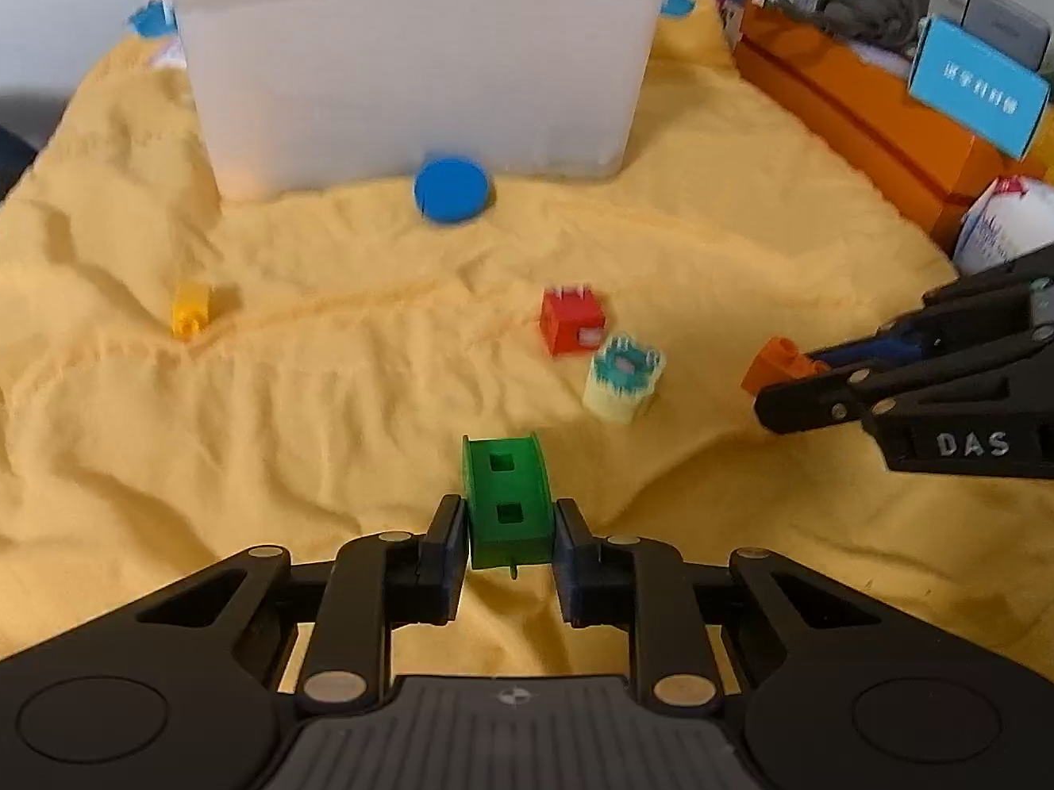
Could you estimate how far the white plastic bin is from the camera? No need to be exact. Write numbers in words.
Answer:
ten inches
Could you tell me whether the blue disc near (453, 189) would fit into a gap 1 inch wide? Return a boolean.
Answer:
false
